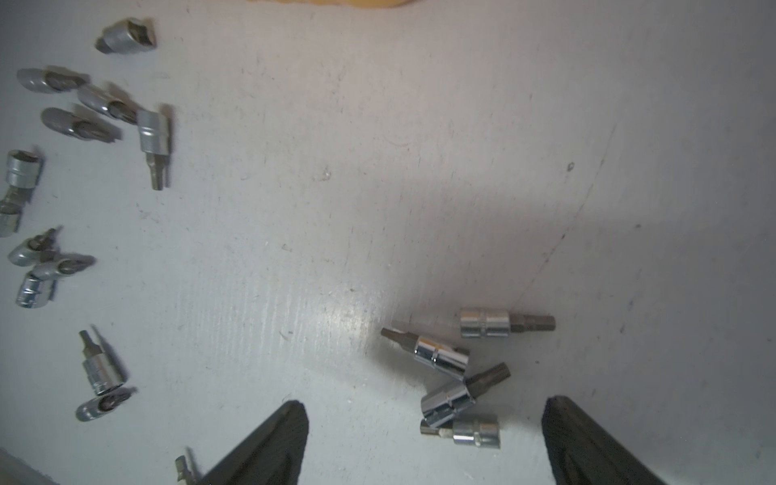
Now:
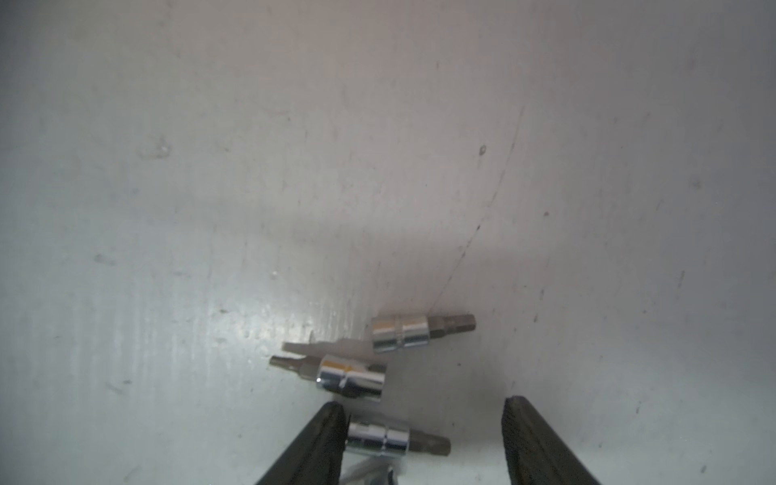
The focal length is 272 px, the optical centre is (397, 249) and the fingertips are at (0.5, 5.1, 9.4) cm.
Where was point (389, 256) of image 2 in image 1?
[478, 257]
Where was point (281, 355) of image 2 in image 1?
[389, 328]
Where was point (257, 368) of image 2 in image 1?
[371, 336]
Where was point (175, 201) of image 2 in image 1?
[330, 210]
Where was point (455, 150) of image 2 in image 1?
[544, 167]
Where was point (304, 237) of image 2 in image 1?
[412, 238]
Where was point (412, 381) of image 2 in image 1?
[492, 367]
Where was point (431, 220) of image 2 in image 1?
[517, 227]
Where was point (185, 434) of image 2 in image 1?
[320, 377]
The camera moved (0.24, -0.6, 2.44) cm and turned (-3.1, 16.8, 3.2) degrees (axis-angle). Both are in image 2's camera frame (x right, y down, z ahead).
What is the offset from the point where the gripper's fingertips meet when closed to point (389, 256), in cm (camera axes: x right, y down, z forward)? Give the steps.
Match in image 1: (478, 257)
Lens distortion: small
With the camera's turn undone = (478, 257) rotated by (3.1, -16.8, -3.2) degrees = (396, 240)
Disparity in y = 240 - 256 = -16 px
Pixels from centre = 240 - 249 = -9 px
Depth = (focal length * move down - pixels from centre * move ahead) / disparity = (272 * (-0.6) - (-9) * 2.44) / (-16) = (-163.2 - (-21.96)) / (-16) = -141.24 / (-16) = 8.8 cm
Right of the camera = (x - centre x) * depth / focal length = (389 - 397) * 8.8 / 272 = -0.3 cm
Down from the camera = (y - centre y) * depth / focal length = (256 - 249) * 8.8 / 272 = 0.2 cm
Offset = (right, down, depth) - fingertips = (-0.3, 0.2, 8.8) - (0.5, 5.1, 9.4) = (-0.8, -4.9, -0.6) cm
If I closed now, would that point be between the fingertips? no
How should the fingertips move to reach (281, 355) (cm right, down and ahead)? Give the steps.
Match in image 1: (389, 328)
Lens distortion: small
With the camera's turn undone = (389, 328) rotated by (3.1, -16.8, -3.2) degrees = (311, 318)
Disparity in y = 318 - 355 = -37 px
Pixels from centre = 318 - 249 = 69 px
Depth = (focal length * move down - pixels from centre * move ahead) / disparity = (272 * (-0.6) - 69 * 2.44) / (-37) = (-163.2 - 168.36) / (-37) = -331.56 / (-37) = 9.0 cm
Right of the camera: about -3.8 cm
Down from the camera: about 3.2 cm
Offset = (right, down, depth) - fingertips = (-3.8, 3.2, 9.0) - (0.5, 5.1, 9.4) = (-4.3, -1.9, -0.4) cm
If I closed now, would that point be between the fingertips? no
